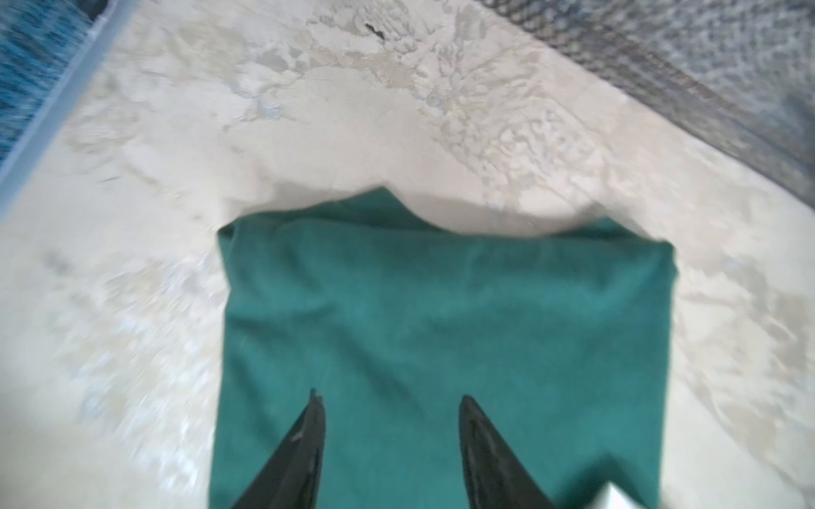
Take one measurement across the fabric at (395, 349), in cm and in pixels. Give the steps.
True span ~ 25.7 cm
Endpoints: (224, 349), (668, 349)
Span in the image = 668 - 224 = 444 px
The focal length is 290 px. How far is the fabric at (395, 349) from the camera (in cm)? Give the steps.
Depth = focal length * true span / span in the image = 290 * 25.7 / 444 = 16.8 cm
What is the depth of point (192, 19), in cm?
17.3
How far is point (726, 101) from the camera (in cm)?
20.2
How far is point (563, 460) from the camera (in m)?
0.16
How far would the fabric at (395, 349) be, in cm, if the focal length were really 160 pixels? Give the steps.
Depth = focal length * true span / span in the image = 160 * 25.7 / 444 = 9.3 cm
